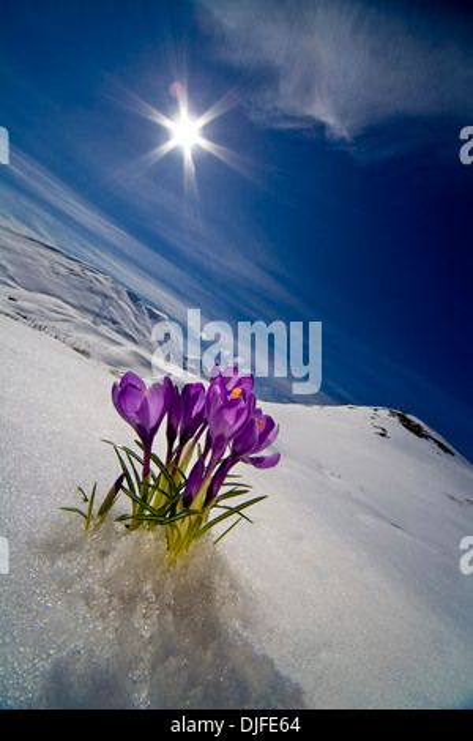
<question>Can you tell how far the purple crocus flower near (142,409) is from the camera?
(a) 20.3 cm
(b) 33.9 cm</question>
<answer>a</answer>
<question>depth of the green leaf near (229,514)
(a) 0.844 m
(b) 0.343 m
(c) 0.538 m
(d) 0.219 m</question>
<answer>d</answer>
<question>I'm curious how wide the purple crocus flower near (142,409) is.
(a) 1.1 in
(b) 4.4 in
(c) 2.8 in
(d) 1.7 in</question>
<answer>a</answer>
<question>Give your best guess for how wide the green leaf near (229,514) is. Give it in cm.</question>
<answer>0.3 cm</answer>
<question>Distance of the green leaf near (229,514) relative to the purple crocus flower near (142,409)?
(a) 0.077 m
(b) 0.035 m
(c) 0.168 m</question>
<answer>a</answer>
